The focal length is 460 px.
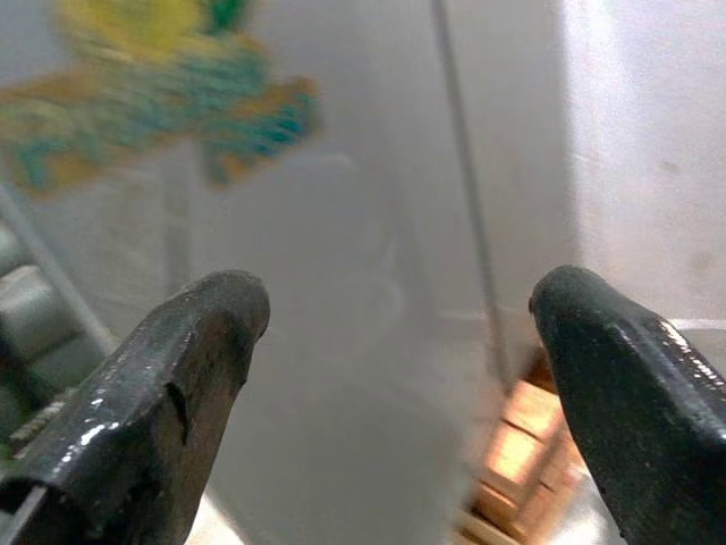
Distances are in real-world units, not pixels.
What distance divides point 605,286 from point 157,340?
79 millimetres

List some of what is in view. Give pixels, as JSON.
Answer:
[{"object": "sticker", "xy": [148, 67]}]

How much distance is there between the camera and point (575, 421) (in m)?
0.084

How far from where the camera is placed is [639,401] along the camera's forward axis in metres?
0.065

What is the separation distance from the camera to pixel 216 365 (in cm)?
7.5

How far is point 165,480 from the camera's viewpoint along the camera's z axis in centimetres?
6.2

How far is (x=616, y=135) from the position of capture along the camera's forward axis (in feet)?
2.550

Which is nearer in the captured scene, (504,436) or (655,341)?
(655,341)

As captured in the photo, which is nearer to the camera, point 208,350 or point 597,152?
point 208,350

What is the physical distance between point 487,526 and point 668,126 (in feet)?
2.334

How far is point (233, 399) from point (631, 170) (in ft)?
2.893

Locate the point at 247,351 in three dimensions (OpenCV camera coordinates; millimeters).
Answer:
(-22, 16, 90)

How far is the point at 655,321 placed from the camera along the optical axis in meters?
0.071

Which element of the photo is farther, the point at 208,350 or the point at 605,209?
the point at 605,209

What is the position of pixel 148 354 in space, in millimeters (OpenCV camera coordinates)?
(-30, 12, 65)

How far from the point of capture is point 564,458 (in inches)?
28.71

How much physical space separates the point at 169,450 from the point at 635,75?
864mm

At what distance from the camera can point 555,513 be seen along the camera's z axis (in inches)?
29.39
